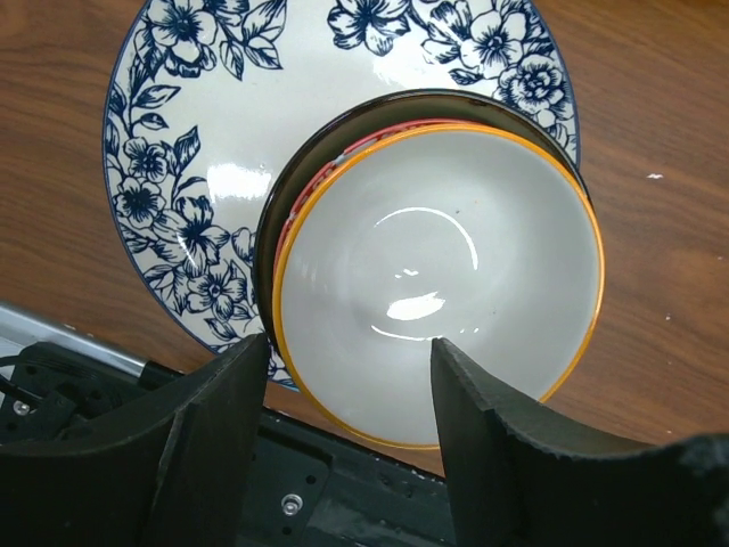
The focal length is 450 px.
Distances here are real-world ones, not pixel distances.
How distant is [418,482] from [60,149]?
0.298 metres

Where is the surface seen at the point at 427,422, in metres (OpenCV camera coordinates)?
(0.020, 0.052, 0.161)

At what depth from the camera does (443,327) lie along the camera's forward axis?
18.3cm

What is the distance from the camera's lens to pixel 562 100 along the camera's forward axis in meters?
0.201

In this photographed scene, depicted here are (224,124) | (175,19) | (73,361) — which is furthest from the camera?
(73,361)

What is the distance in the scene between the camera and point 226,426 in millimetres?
105

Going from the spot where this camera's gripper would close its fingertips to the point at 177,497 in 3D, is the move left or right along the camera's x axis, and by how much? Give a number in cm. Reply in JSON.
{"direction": "left", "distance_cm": 2.6}

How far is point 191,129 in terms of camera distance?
20.4cm

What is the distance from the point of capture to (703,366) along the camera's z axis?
11.16 inches

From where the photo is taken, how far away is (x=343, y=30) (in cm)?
19.9

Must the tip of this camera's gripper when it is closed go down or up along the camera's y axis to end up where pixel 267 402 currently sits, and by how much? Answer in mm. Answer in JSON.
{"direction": "down", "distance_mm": 55}

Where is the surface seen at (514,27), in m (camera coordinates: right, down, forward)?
(0.063, -0.110, 0.194)

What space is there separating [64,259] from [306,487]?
0.204 m

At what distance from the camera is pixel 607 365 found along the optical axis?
0.282 m

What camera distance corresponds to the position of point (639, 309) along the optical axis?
0.904ft

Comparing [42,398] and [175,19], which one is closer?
[175,19]

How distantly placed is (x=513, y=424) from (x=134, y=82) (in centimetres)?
19.9

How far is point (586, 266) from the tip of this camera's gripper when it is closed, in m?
0.086

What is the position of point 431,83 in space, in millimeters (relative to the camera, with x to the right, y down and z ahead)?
(28, -91, 208)

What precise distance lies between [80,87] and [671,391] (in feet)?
1.324

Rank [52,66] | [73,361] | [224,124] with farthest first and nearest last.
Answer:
1. [73,361]
2. [52,66]
3. [224,124]

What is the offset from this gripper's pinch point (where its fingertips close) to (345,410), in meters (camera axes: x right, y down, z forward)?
(-0.001, 0.022, 0.005)

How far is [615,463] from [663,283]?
280 mm

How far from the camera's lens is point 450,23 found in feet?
0.650

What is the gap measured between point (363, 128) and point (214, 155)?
0.312 ft

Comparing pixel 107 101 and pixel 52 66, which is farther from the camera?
pixel 52 66

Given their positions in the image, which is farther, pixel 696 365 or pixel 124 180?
pixel 696 365
